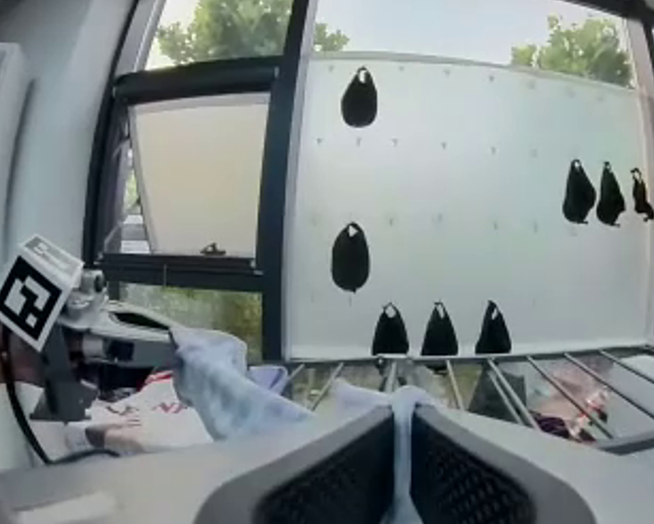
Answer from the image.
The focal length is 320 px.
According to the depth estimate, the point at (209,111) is 139.7 cm from the camera.
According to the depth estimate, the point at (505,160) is 112.6 cm from the camera.
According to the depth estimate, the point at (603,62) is 101.6 cm from the camera.
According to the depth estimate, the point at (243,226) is 139.0 cm from the camera.
